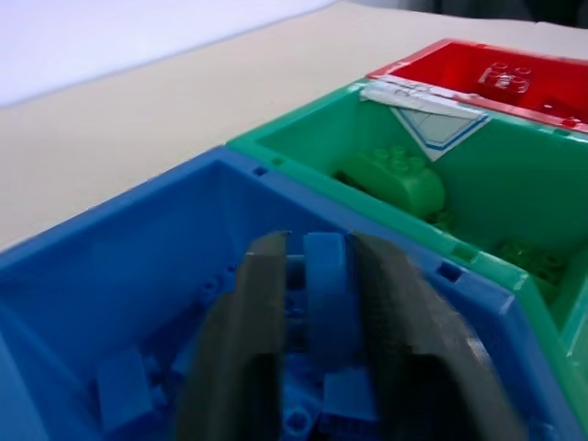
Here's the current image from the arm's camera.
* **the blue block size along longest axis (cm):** 3.1
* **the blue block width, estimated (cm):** 1.2
